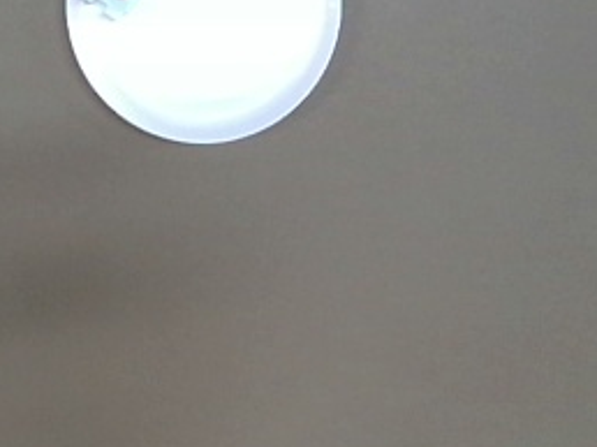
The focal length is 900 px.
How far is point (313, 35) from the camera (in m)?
0.609
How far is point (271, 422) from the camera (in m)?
0.667
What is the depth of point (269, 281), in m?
0.648
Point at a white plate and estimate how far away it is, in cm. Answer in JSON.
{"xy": [225, 40], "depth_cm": 61.3}
